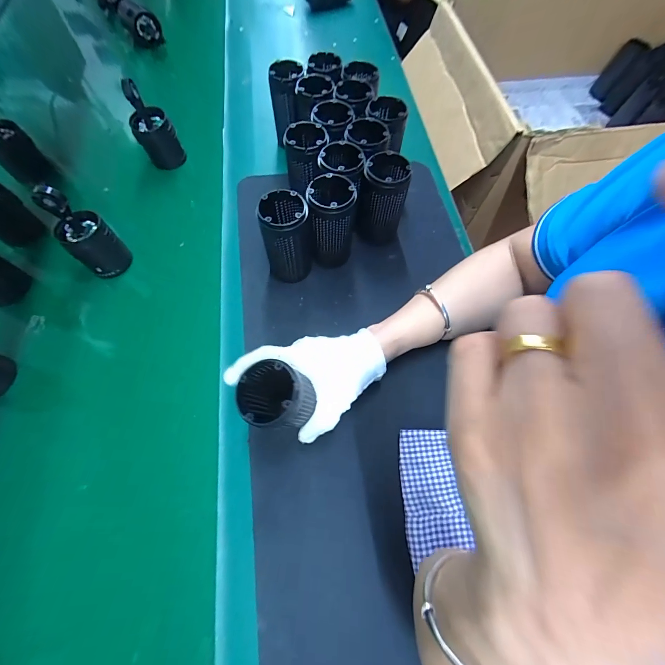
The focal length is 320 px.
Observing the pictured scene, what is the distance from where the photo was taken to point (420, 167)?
50.6 cm

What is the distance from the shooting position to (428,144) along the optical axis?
51.8cm

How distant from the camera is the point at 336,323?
0.39 meters

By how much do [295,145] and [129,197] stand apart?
4.149 ft

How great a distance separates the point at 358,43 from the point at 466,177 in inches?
16.97

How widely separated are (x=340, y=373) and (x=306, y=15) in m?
0.86

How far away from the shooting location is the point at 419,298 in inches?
14.05

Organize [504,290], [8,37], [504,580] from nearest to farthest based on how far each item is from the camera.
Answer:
[504,580] → [504,290] → [8,37]

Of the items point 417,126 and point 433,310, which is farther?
point 417,126

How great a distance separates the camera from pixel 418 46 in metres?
0.64

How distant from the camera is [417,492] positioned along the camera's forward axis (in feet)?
0.99

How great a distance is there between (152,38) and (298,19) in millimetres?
315

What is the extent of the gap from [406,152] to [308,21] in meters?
0.47

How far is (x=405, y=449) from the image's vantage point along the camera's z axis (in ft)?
1.03

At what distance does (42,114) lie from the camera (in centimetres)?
100.9

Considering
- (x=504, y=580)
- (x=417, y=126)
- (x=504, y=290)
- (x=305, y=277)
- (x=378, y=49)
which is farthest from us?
(x=378, y=49)

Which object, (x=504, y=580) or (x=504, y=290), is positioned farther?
(x=504, y=290)

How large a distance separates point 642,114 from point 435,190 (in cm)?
54.4

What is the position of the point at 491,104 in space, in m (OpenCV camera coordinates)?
(0.237, -0.339, 0.470)

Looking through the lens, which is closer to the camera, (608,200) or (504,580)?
(504,580)

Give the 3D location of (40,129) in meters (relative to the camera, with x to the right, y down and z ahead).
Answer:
(-0.952, -0.664, 1.030)

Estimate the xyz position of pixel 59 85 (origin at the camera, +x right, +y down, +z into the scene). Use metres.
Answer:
(-0.869, -0.787, 1.004)

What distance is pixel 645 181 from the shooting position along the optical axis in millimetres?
231
